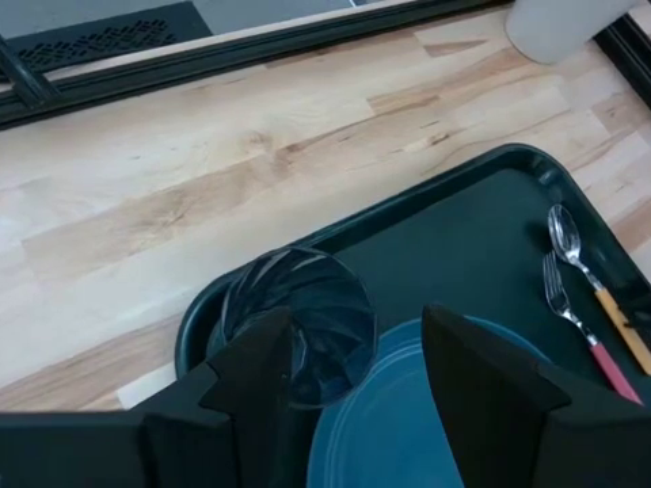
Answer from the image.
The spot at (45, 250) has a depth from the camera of 12.7 inches.
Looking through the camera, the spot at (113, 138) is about 14.6 inches away.
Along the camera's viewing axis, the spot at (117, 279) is 13.0 inches out.
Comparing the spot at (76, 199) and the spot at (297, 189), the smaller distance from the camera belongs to the spot at (76, 199).
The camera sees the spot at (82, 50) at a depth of 27.2 inches.
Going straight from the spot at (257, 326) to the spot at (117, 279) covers 11.0 inches.
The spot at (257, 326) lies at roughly 3.7 inches from the camera.
